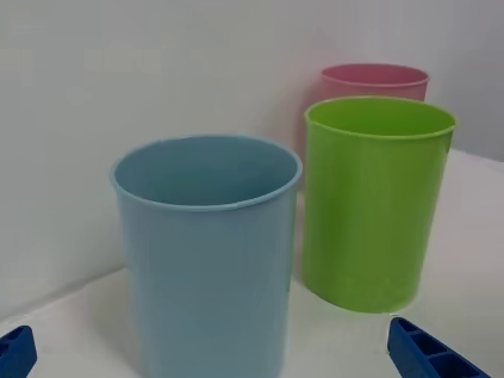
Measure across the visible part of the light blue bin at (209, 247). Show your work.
Real size ≈ 14.3 cm
Edges: (130, 273), (290, 273)
Size in the image = 290 − 130 = 160 px
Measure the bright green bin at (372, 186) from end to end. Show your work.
Real size ≈ 26.8 cm
Edges: (377, 312), (381, 98)
Size in the image = √((381 − 377)² + (312 − 98)²) = 214 px
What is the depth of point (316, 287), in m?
0.596
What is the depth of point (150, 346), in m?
0.436
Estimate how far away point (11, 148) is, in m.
0.519
